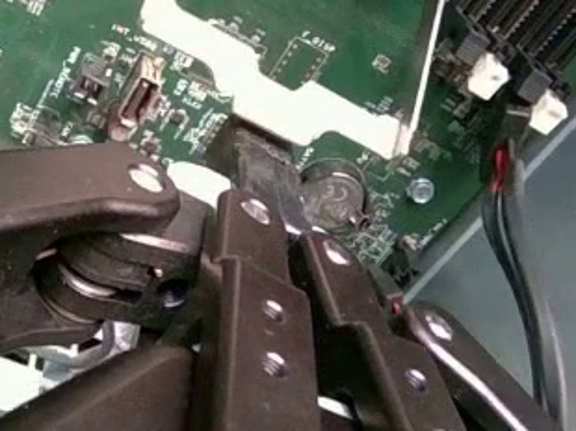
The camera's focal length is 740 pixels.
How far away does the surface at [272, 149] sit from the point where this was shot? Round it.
Around 6 in.
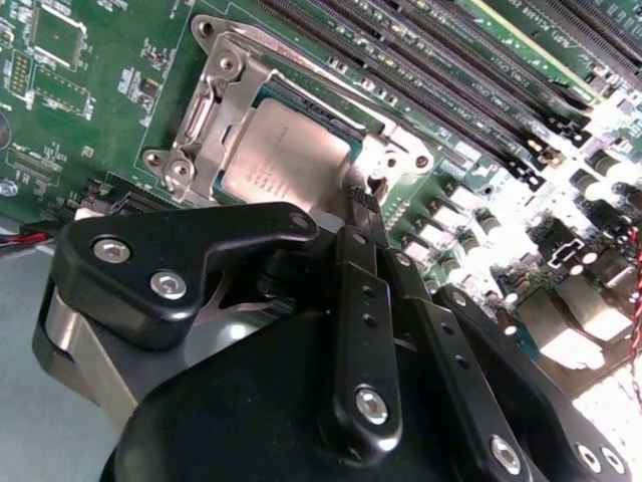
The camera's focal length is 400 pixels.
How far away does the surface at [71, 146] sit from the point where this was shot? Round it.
Around 6 in.
